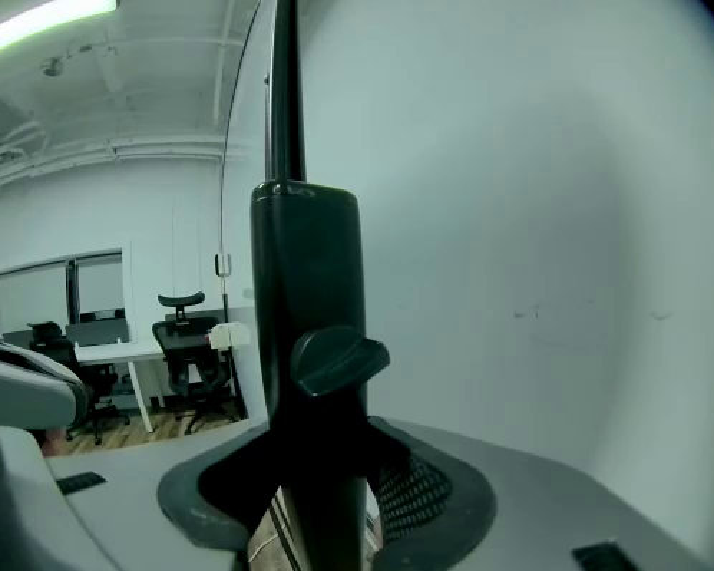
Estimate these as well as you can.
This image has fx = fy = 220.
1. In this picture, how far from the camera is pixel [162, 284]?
That's 1.795 m.
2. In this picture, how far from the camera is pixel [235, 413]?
That's 1.683 m.
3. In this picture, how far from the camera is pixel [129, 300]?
That's 1.574 m.
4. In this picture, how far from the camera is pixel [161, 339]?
That's 1.203 m.
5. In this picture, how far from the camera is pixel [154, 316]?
That's 1.714 m.
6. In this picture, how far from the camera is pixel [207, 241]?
That's 2.079 m.
